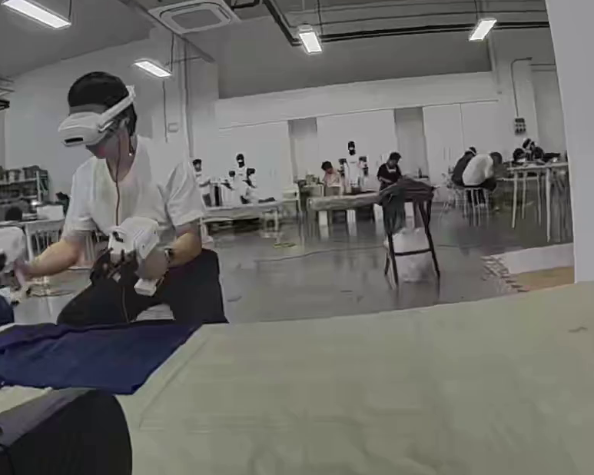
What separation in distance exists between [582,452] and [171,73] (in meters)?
8.900

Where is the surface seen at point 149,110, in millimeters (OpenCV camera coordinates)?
(-3017, -2442, 8268)

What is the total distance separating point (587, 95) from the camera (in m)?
1.179

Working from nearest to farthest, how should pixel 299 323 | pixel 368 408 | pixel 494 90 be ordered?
1. pixel 368 408
2. pixel 299 323
3. pixel 494 90

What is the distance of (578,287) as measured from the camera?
100.7 cm

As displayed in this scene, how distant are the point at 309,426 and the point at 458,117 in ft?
25.439

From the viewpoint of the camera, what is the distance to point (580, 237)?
1.379 meters

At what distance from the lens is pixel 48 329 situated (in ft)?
4.057

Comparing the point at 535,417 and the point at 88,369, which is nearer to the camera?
the point at 535,417

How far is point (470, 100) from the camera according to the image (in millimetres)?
7376

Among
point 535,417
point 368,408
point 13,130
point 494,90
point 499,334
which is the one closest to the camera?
point 535,417

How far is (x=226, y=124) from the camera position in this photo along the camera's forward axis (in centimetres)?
799.1

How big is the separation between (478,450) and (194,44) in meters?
8.755

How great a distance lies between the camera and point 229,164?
803.4 centimetres

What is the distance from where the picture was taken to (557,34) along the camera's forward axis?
4.299ft

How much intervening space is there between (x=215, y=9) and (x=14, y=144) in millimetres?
6672

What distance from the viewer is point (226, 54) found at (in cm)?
792.7

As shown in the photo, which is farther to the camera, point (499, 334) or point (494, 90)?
point (494, 90)

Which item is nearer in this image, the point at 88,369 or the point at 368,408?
the point at 368,408

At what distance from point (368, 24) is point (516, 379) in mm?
8429

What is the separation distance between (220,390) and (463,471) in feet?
1.525

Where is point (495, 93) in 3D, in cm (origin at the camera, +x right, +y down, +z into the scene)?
(370.1, -271.1, 733.3)

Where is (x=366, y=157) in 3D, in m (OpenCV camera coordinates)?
(1.232, -1.430, 7.704)
